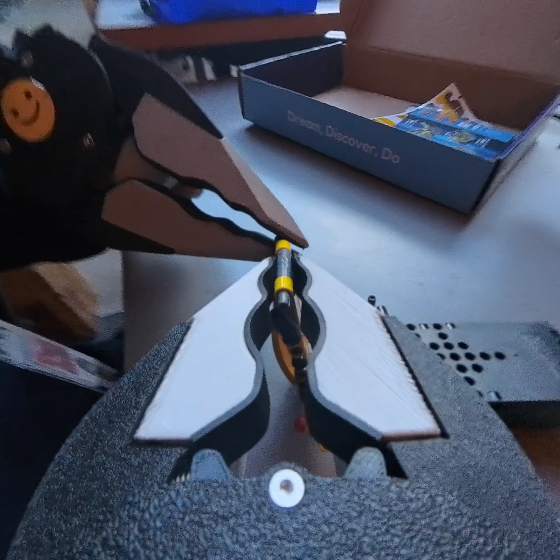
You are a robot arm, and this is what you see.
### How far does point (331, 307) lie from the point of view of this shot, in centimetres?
~10.1 centimetres

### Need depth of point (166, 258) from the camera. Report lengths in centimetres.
~27.1 centimetres

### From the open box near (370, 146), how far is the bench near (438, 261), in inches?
~5.7 inches

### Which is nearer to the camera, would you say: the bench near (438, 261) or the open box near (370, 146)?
The bench

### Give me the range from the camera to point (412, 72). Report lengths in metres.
~0.461 metres

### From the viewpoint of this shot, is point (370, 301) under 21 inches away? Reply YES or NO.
YES

